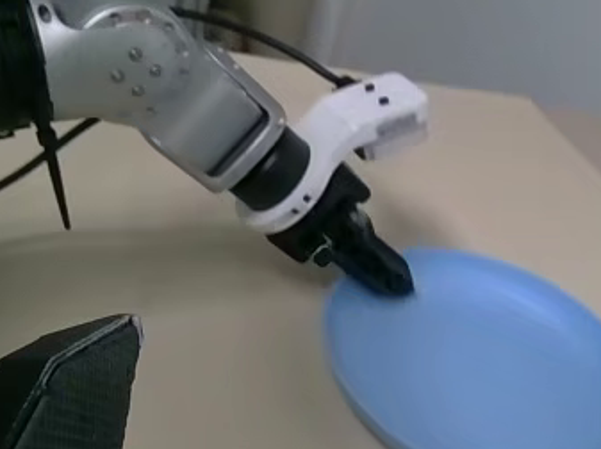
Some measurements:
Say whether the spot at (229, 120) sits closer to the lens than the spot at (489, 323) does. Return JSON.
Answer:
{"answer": true}
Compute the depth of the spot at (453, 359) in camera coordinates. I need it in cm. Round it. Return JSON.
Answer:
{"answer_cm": 40}
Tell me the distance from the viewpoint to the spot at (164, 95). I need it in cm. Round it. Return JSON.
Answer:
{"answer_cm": 33}
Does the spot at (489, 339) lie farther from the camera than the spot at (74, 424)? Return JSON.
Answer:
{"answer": true}
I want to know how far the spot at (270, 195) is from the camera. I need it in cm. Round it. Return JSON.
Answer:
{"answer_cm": 38}
